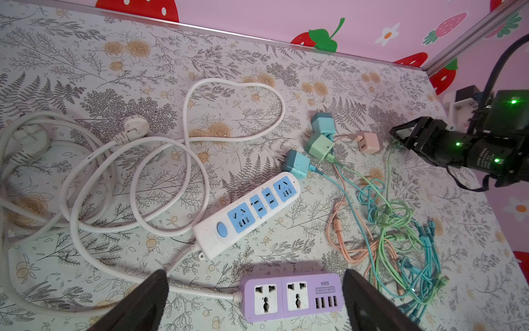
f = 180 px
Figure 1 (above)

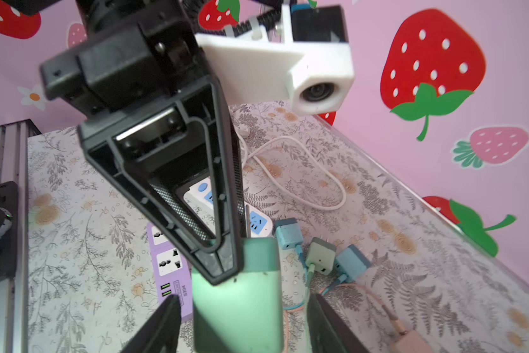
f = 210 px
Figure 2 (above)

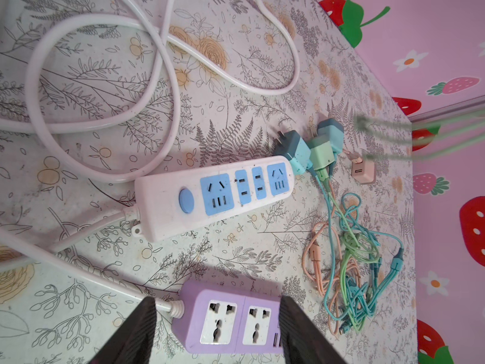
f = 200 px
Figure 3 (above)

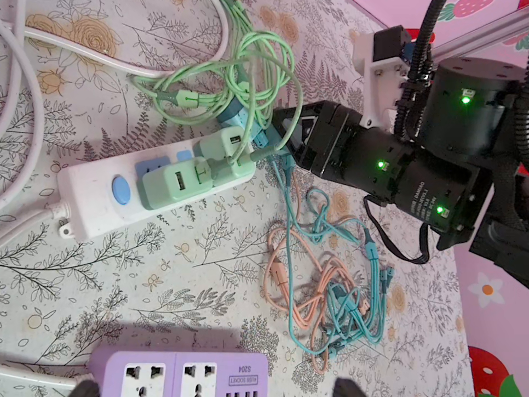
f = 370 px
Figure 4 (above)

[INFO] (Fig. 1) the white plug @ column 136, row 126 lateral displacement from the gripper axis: 18.5 cm left
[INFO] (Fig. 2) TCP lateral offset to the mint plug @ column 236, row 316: 0.4 cm left
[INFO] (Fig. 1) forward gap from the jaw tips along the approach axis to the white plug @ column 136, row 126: 21.8 cm
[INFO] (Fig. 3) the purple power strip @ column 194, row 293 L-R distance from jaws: 2.3 cm left
